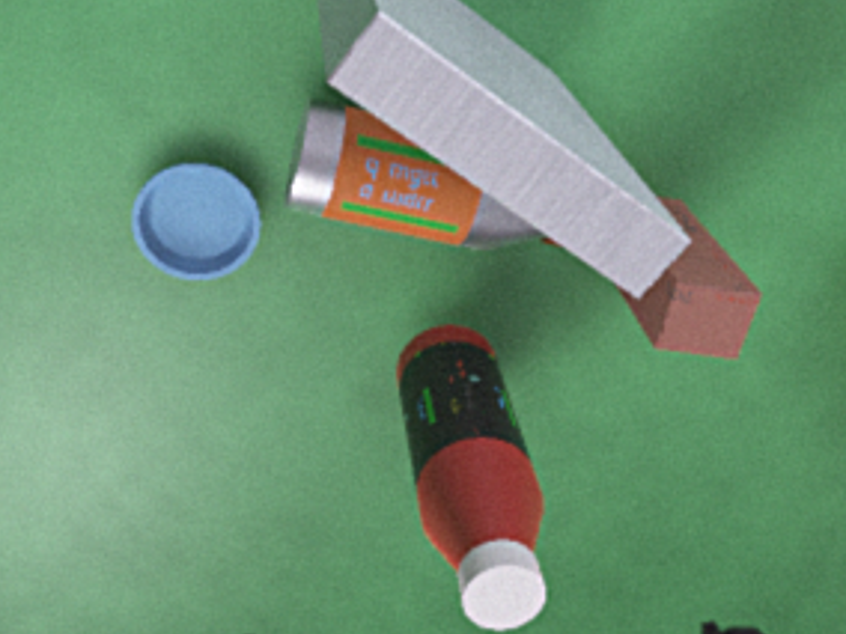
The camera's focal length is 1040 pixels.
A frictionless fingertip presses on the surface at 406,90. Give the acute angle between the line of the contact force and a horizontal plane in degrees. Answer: 90
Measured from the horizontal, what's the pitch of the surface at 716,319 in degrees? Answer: 0
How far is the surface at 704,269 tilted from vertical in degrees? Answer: 0
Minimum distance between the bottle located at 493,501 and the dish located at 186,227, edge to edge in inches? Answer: 4
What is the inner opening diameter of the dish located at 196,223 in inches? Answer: 2
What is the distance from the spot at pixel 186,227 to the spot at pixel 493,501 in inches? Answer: 7
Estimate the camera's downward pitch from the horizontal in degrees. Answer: 60
